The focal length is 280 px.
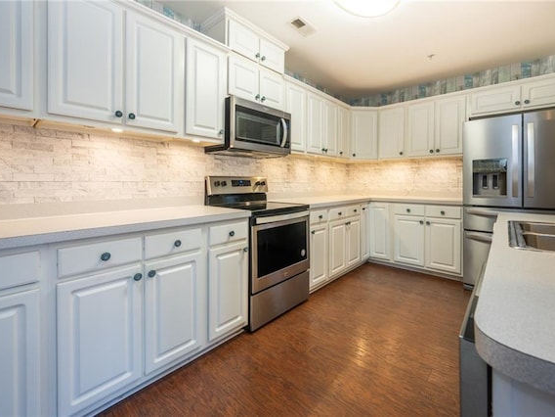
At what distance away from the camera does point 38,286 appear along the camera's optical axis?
3.77 feet

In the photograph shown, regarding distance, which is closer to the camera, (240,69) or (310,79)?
(240,69)

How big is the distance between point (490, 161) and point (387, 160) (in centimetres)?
132

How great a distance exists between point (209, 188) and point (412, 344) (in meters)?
1.95

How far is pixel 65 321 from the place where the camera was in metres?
1.22

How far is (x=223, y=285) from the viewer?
6.30 ft

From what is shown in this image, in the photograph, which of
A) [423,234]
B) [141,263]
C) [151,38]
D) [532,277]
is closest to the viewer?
[532,277]

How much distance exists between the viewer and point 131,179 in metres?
1.96

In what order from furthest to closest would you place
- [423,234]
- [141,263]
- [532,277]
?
1. [423,234]
2. [141,263]
3. [532,277]

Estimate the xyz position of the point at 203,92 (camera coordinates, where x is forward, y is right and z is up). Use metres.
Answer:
(2.08, -0.55, 0.86)

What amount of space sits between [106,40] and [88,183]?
0.85 meters

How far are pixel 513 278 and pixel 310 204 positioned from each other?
200 cm

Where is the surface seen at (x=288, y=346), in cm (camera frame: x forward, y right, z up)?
(198, 8, -96)

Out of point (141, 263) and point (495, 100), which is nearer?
point (141, 263)

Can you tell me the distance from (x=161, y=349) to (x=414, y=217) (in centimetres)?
315

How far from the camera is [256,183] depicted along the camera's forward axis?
9.39 ft

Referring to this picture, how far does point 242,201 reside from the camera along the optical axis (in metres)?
2.72

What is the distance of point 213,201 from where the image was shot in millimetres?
2454

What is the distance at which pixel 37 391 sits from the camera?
3.78ft

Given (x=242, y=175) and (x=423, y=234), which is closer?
(x=242, y=175)

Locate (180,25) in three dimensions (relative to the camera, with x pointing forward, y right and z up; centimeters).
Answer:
(188, -66, 123)

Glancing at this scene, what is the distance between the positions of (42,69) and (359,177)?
4.11 meters

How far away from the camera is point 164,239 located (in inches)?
61.8
